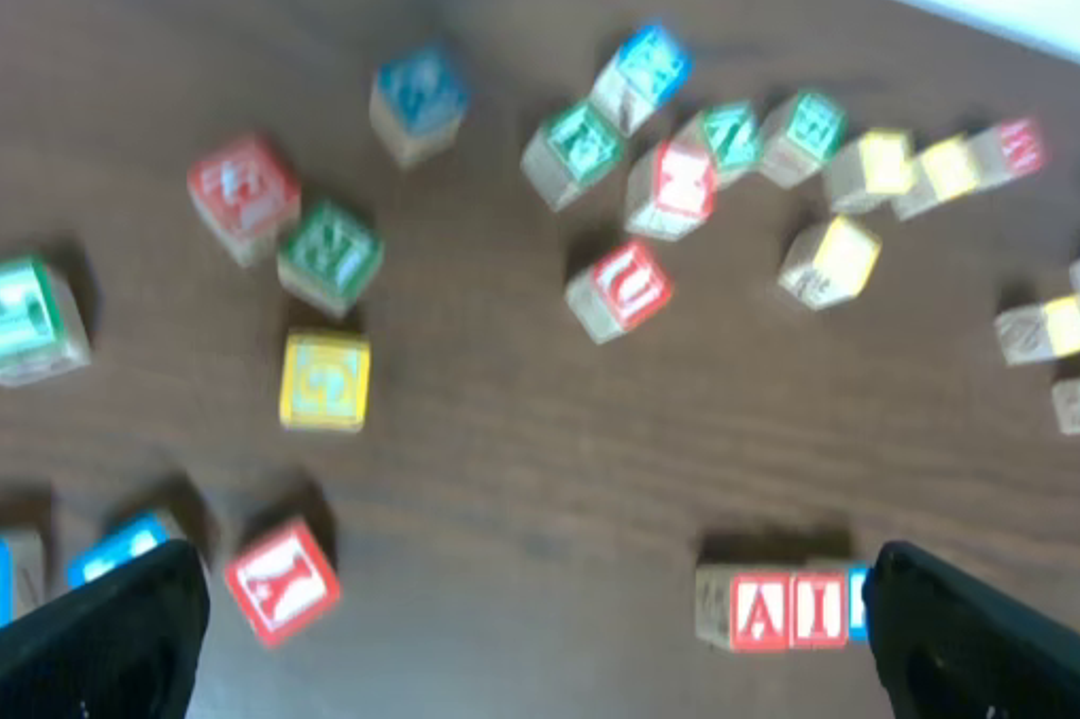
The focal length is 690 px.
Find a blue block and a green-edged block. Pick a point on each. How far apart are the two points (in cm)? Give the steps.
Blue block: at (421, 85), depth ≈ 28.5 cm
Green-edged block: at (329, 255), depth ≈ 26.2 cm
Offset across the image ≈ 7.9 cm
Depth offset = 28.5 − 26.2 = 2.3 cm
Straight-line distance = √(offset across the image² + depth offset²) = √(7.9² + 2.3²) = 8.2 cm
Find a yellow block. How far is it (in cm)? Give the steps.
Location: (325, 378)
Edges: (322, 427), (327, 335)
Apparent size = √((327 − 322)² + (427 − 335)²) = 92 px
Actual size ≈ 3.3 cm
Distance = focal length × actual size ÷ apparent size = 690 × 3.3 ÷ 92 = 24.8 cm
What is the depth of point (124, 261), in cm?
26.7
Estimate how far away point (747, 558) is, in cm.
32.8
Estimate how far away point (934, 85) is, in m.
0.428
